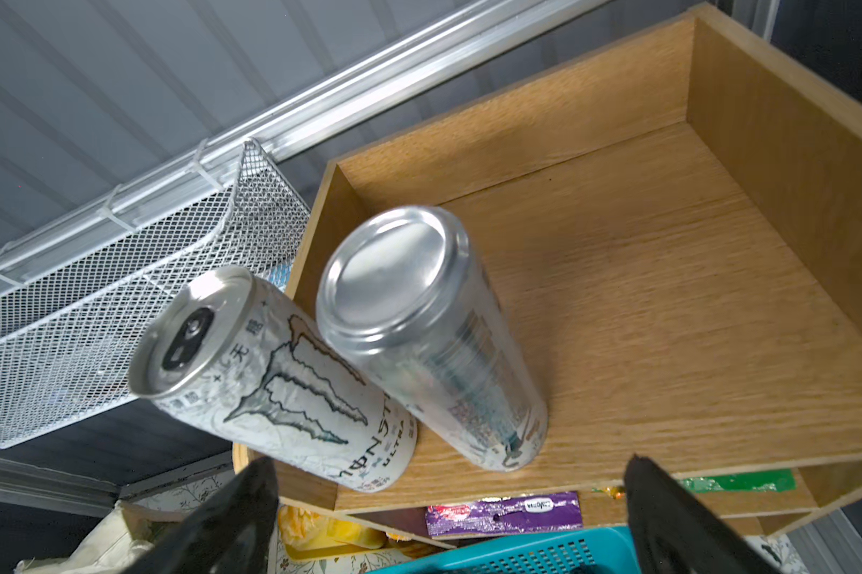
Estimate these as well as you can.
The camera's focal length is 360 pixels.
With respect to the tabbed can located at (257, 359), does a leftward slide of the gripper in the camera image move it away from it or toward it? Toward it.
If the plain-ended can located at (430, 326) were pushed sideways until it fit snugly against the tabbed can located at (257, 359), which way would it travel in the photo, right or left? Left.
